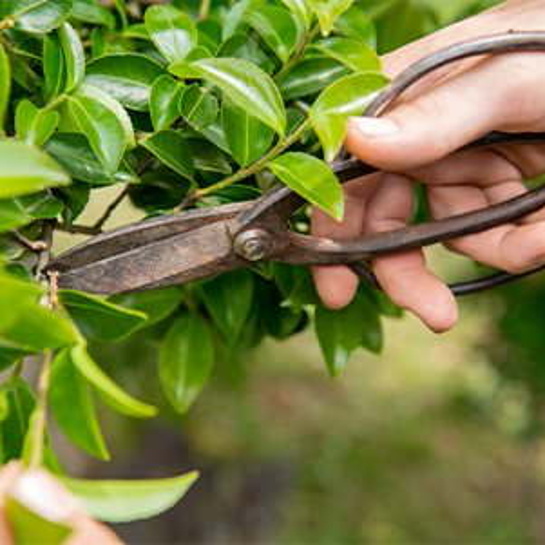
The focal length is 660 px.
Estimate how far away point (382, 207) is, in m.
0.265
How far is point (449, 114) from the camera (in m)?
0.201
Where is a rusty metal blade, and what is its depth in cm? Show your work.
Location: (158, 263)
Edge pixels: (60, 286), (230, 247)
Span in pixels = √((230 - 60)² + (286 - 247)²) = 174 px
Actual span ≈ 5.6 cm
Depth = focal length × actual span / span in pixels = 660 × 5.6 / 174 = 21.2 cm
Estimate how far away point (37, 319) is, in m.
0.152
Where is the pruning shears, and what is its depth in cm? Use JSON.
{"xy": [276, 207], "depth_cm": 20.9}
